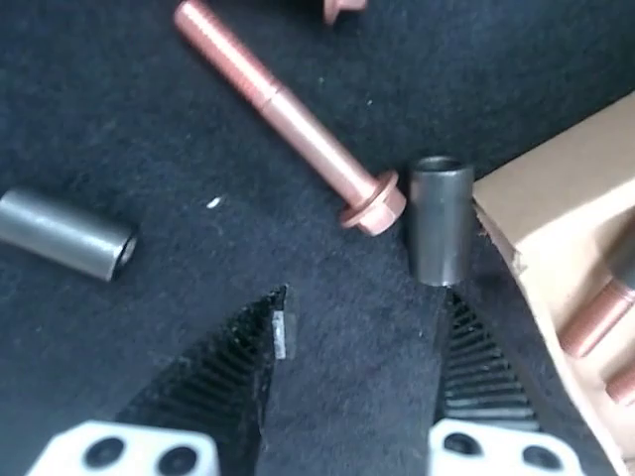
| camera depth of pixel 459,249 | 5.6 inches |
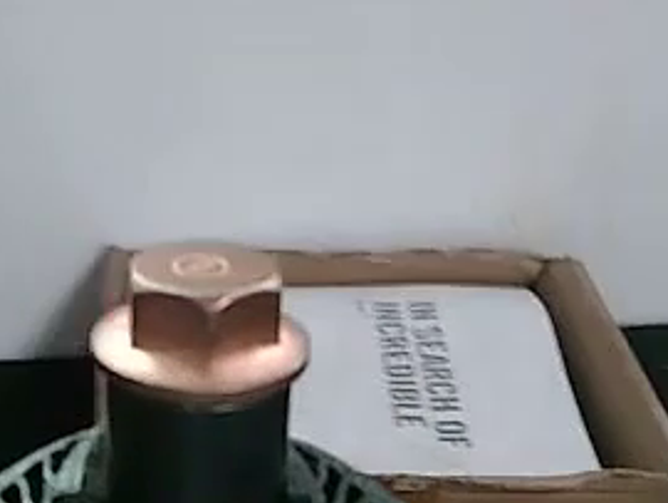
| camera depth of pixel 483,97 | 16.1 inches |
